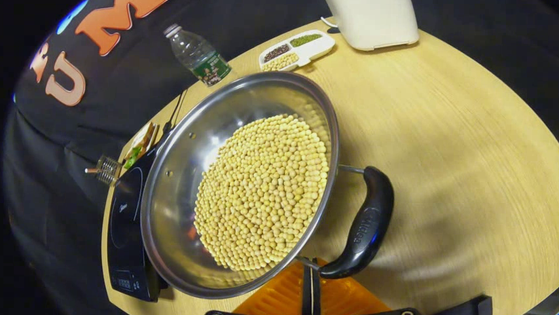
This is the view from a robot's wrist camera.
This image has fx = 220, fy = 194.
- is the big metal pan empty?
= no, it has beans in it
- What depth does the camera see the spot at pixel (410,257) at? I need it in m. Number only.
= 0.120
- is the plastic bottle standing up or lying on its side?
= the bottle looks like it's standing upright.
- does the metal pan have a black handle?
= yes, it does
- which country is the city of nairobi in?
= kenya
